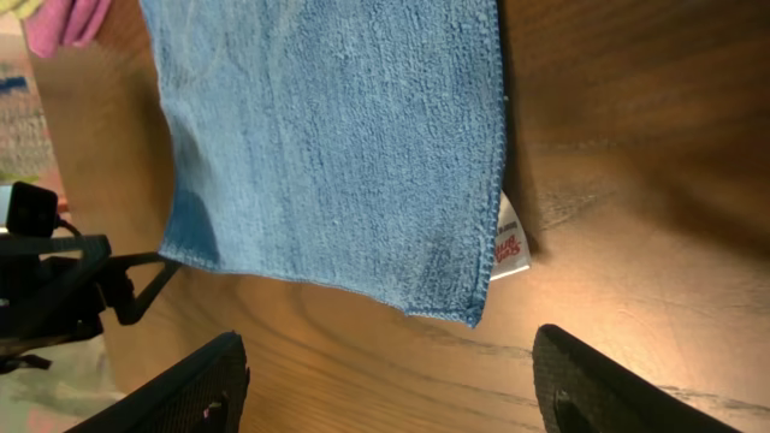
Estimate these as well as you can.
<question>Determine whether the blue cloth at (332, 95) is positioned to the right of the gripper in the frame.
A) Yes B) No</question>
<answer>B</answer>
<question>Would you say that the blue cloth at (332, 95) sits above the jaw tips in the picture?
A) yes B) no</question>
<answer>A</answer>
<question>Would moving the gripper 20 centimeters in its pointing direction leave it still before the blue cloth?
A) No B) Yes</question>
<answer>A</answer>
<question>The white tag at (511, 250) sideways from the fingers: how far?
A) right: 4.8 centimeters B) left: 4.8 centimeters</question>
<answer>A</answer>
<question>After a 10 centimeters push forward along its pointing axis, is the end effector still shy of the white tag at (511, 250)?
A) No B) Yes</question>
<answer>A</answer>
